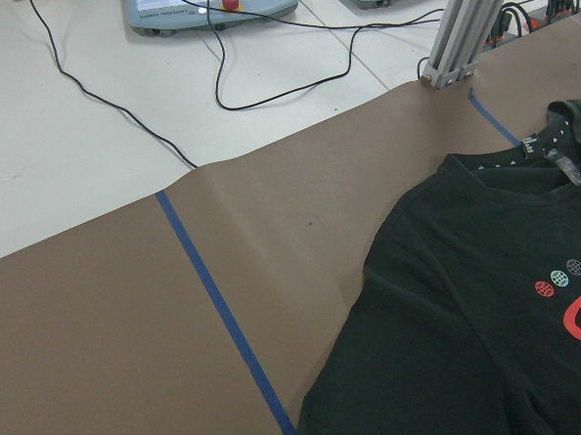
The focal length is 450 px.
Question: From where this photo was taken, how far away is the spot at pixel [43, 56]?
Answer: approx. 75.7 centimeters

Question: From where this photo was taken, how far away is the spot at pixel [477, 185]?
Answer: approx. 48.8 centimeters

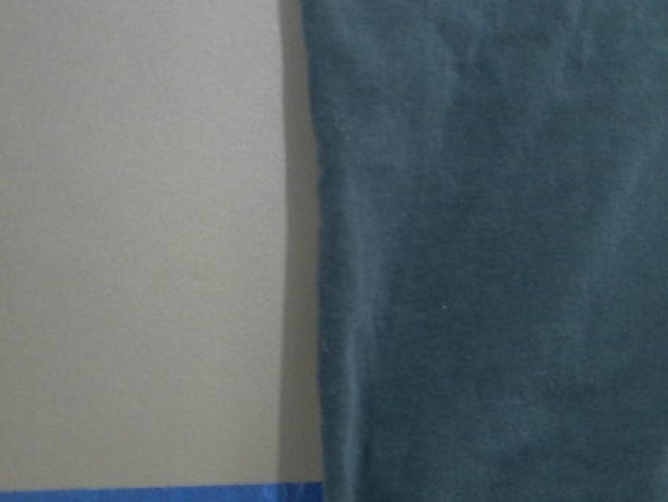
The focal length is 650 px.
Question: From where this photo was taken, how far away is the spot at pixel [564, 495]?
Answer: approx. 17.6 centimeters

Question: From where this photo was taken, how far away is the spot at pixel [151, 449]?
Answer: approx. 14.5 centimeters

